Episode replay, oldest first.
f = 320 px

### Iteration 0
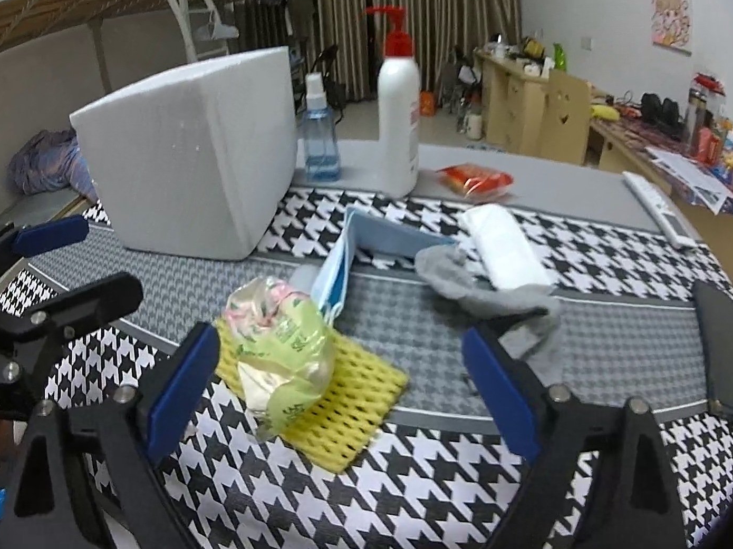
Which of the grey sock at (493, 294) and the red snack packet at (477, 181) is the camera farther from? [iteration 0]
the red snack packet


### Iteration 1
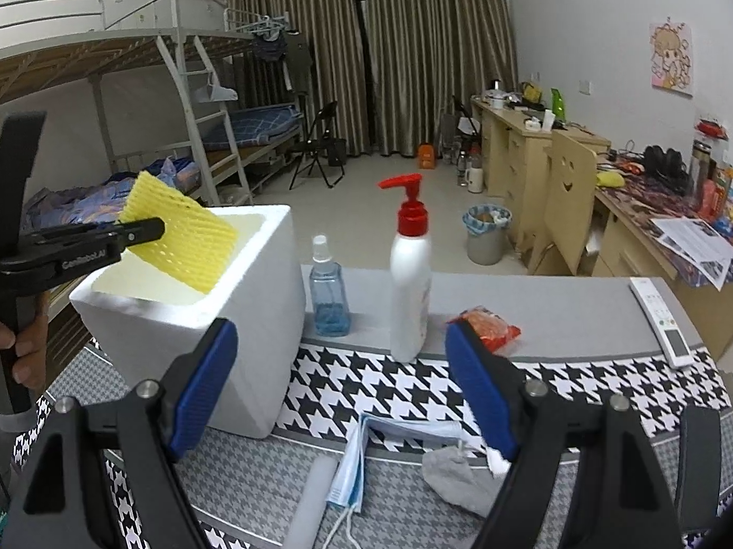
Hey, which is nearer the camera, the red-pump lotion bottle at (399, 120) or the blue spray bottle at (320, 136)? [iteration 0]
the red-pump lotion bottle

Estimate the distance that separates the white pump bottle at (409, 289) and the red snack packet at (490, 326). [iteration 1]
12.8 cm

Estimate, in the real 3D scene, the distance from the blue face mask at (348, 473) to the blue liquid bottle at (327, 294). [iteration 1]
19.3 cm

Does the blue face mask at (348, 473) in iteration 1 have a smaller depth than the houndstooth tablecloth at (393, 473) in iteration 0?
no

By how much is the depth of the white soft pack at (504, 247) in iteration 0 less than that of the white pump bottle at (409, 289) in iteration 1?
4.0 cm

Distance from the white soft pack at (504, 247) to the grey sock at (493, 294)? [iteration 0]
9.2 cm

